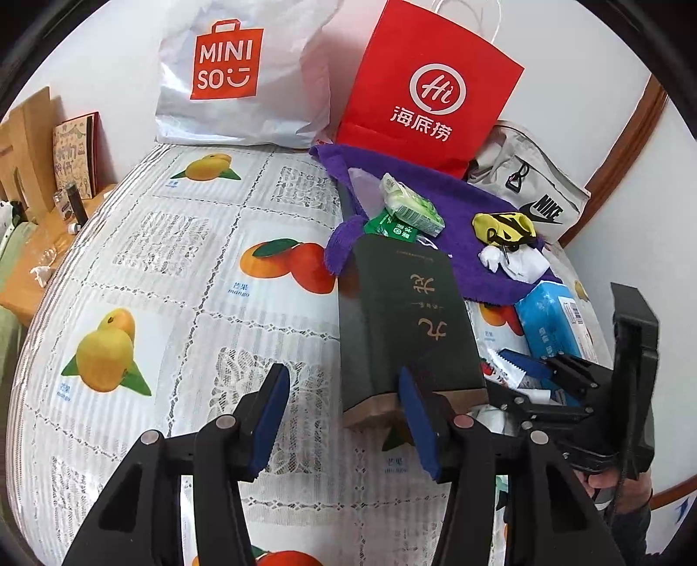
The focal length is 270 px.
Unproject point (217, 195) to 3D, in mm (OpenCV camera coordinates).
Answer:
(-133, -112, 242)

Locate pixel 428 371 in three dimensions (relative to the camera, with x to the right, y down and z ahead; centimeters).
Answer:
(4.4, 3.7, 13.3)

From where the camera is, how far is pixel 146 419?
0.121 m

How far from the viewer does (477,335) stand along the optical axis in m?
0.247

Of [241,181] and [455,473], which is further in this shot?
[241,181]

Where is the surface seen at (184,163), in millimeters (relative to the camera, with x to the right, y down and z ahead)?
(-200, -175, 258)

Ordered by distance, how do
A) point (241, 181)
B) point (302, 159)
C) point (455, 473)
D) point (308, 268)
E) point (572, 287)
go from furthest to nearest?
point (572, 287)
point (302, 159)
point (241, 181)
point (308, 268)
point (455, 473)

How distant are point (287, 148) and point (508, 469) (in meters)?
0.406

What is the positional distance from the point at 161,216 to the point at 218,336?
0.481 ft

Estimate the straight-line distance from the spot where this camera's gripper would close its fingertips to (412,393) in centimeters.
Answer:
4.1

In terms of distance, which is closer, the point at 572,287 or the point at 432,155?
the point at 432,155

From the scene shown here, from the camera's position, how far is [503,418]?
162mm

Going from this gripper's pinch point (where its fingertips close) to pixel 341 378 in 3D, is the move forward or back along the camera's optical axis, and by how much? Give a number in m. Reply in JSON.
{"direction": "forward", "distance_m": 0.046}

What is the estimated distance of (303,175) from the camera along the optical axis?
30.2cm

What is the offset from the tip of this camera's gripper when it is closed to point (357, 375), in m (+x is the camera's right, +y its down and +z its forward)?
(0.008, 0.005, 0.012)

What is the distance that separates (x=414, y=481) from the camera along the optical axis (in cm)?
15.2

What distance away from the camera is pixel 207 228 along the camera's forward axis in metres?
0.215

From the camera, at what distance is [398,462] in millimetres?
158

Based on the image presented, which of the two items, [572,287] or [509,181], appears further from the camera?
[572,287]

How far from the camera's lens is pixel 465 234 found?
335 millimetres

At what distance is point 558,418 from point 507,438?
0.389 feet

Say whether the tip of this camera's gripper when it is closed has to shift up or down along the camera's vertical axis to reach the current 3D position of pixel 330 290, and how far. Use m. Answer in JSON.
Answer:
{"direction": "up", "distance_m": 0.045}

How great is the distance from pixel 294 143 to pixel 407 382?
335 millimetres

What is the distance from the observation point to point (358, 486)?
0.142 meters

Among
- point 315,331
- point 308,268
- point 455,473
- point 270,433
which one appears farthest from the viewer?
point 308,268

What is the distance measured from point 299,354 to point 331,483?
0.299ft

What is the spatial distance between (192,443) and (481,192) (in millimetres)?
483
